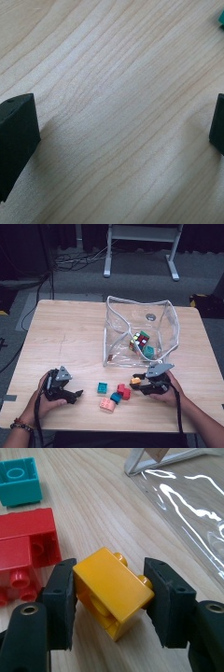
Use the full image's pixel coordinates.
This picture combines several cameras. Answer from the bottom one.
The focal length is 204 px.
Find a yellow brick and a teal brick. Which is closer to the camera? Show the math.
Yellow brick: pixel (112, 588), depth ~ 7.3 cm
Teal brick: pixel (17, 481), depth ~ 15.1 cm
Compare the depths: 7.3 < 15.1
Closer: yellow brick
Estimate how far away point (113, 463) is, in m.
0.200
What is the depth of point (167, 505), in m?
0.166
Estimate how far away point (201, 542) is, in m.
0.144
